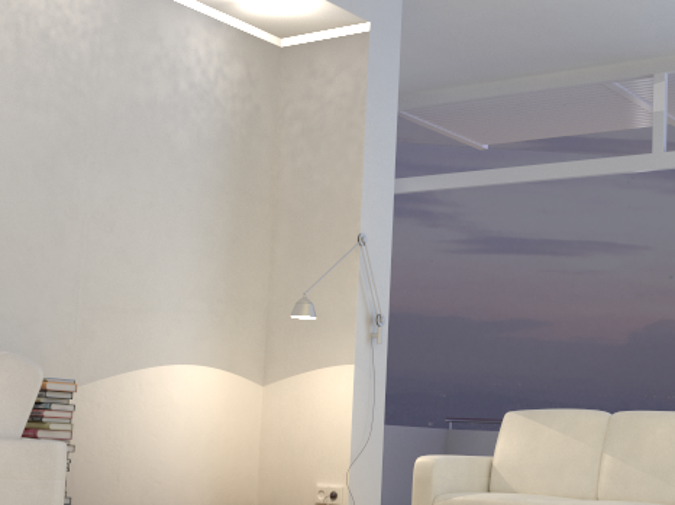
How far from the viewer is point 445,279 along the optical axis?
47.1 ft

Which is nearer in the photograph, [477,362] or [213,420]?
[213,420]

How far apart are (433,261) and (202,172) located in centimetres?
686

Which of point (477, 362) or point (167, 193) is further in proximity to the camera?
point (477, 362)

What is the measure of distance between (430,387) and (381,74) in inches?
260

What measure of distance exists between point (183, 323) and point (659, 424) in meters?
2.80

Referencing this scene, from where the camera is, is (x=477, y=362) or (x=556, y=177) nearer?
(x=556, y=177)

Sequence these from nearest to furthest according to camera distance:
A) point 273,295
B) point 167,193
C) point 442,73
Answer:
1. point 167,193
2. point 273,295
3. point 442,73

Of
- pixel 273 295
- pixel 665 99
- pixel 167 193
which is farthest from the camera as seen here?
pixel 665 99

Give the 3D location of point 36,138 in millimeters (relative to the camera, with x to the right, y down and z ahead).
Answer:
(-1585, -602, 6787)

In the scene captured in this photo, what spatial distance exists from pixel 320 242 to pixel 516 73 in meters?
2.97

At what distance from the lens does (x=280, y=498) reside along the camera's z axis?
7970mm

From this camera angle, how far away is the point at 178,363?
7570 millimetres

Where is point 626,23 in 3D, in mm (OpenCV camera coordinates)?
(1995, -1578, 8958)

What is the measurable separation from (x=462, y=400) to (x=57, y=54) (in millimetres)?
8266

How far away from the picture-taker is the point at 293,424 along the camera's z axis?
7.99 metres

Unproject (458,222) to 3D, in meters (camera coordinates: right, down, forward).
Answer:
(1.36, -0.34, 14.47)

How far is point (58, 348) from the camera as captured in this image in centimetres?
683

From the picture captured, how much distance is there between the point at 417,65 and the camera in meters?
10.2

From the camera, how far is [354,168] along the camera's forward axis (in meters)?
8.01

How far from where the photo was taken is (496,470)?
711cm

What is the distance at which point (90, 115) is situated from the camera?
7104 millimetres

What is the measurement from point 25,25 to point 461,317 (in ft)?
27.4
